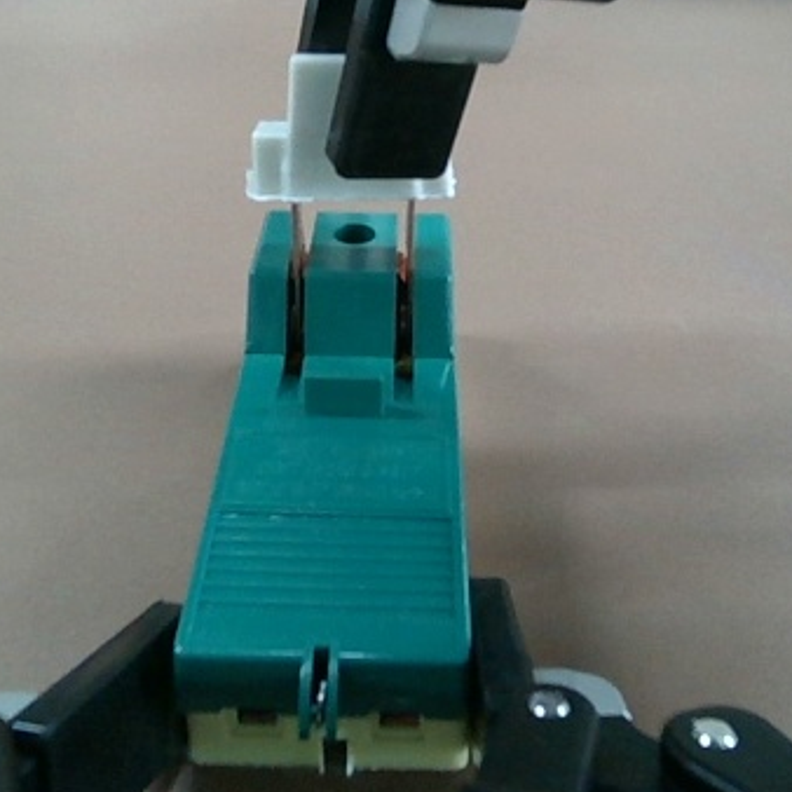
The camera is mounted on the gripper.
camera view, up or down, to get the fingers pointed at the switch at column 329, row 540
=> up
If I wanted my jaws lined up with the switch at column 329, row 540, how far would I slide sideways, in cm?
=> 0.2 cm to the right
